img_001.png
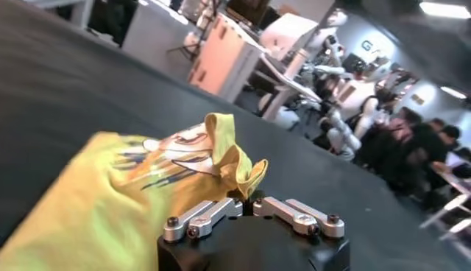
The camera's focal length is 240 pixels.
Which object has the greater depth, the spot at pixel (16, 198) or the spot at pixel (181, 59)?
The spot at pixel (181, 59)
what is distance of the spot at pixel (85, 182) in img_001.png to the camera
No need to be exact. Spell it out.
Twenty-two centimetres
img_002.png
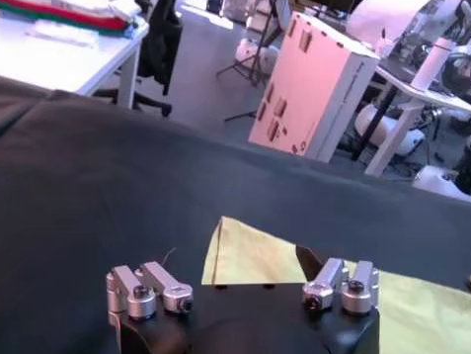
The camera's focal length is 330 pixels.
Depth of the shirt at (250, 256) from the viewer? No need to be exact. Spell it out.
Thirty-three centimetres
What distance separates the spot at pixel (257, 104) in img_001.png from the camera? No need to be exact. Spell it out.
Three hundred fifty-three centimetres
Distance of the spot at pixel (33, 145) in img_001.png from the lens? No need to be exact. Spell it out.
Twenty-six centimetres
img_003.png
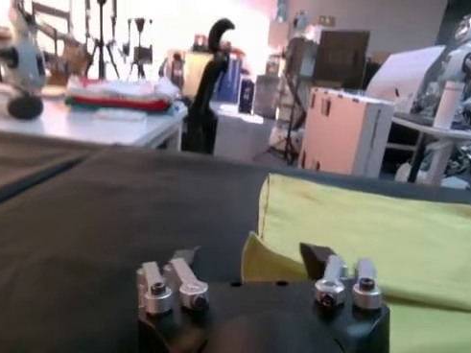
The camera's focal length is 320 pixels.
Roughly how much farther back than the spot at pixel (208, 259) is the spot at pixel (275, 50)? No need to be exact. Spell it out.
Six hundred ninety-nine centimetres
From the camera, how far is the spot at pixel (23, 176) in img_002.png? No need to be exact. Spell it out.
Thirty-two centimetres
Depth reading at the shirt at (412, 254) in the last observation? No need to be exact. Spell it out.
Thirty-two centimetres
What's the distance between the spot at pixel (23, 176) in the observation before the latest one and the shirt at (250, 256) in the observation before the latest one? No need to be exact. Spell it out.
Twenty-four centimetres
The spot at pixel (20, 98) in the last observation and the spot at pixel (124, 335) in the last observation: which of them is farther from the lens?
The spot at pixel (20, 98) in the last observation
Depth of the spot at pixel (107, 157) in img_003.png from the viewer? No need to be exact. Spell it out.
Forty-nine centimetres
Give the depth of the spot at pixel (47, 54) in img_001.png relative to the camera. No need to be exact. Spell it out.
Thirty-nine centimetres
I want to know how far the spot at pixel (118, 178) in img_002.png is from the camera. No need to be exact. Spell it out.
Thirty-six centimetres
